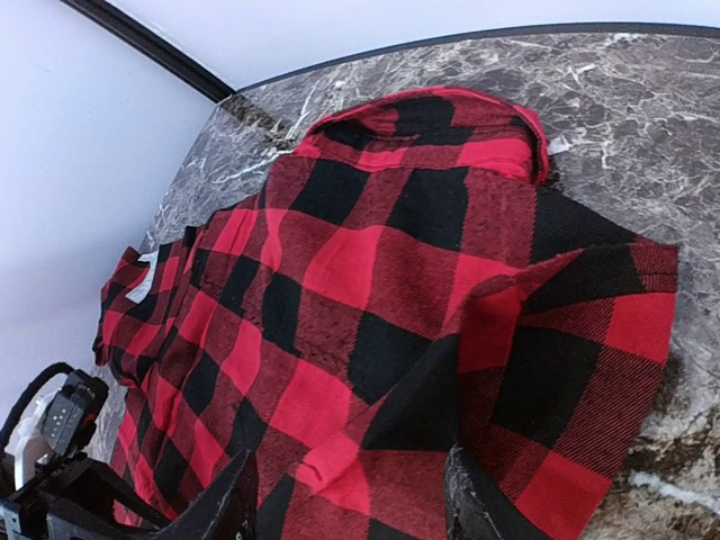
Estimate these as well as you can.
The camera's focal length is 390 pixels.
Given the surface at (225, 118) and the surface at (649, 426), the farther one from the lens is the surface at (225, 118).
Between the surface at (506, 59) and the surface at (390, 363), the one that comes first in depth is the surface at (390, 363).
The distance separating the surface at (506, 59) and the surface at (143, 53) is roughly 21 inches.
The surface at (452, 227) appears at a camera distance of 6 inches.
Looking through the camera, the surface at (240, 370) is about 9 inches away.
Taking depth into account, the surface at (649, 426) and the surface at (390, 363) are 4 inches apart.
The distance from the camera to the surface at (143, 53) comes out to 19 inches.
